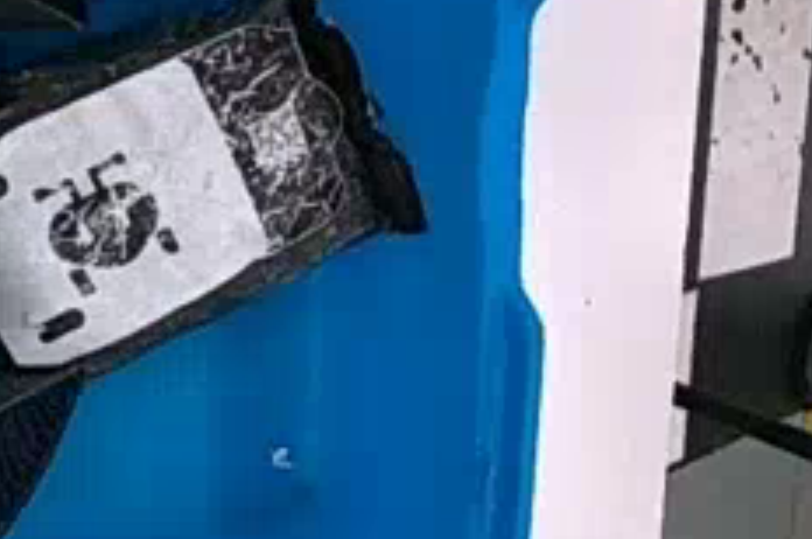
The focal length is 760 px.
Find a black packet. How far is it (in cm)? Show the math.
Pixel: (68, 208)
Edge pixels: (41, 70), (155, 345)
Apparent size = √((155 - 41)² + (345 - 70)²) = 298 px
True size ≈ 6.9 cm
Distance = focal length · true size / apparent size = 760 · 6.9 / 298 = 17.6 cm
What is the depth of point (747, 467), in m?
1.936
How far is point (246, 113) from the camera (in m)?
0.184
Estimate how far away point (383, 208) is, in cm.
21.0
